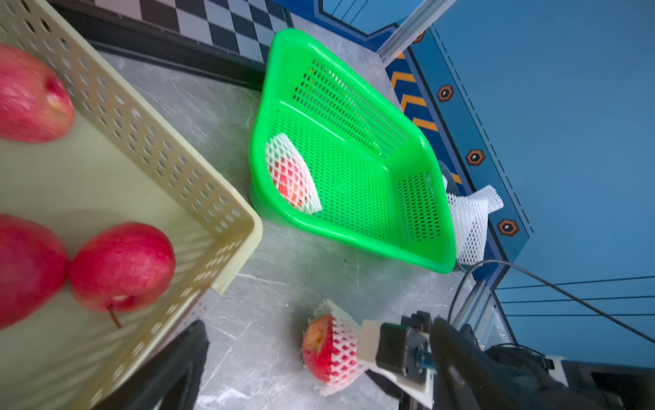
The bare red apple seen at (124, 267) is on the left or the right of the end effector?
(A) left
(B) right
Answer: (A) left
The green basket seen at (367, 152) is on the left or the right of the end effector?
(A) right
(B) left
Answer: (A) right
The beige basket seen at (124, 171) is on the left or the right of the end effector?
(A) right
(B) left
Answer: (B) left
What advance is still needed to bring the fingertips level with the bare red apple seen at (124, 267)?
(A) 5.6 centimetres
(B) 8.3 centimetres
Answer: (A) 5.6 centimetres
How far must the end effector move forward until its tips are level with the green basket seen at (367, 152)?
(A) 41.1 centimetres
(B) 25.1 centimetres
Answer: (A) 41.1 centimetres
What forward distance along the approach axis separates the fingertips from the beige basket seen at (124, 171)?
(A) 58.7 centimetres
(B) 29.0 centimetres
(C) 14.3 centimetres
(D) 118.7 centimetres
Answer: (C) 14.3 centimetres
In the gripper's frame, what's the up/down move from the current aim to the beige basket seen at (124, 171)?
Answer: 1.3 centimetres up
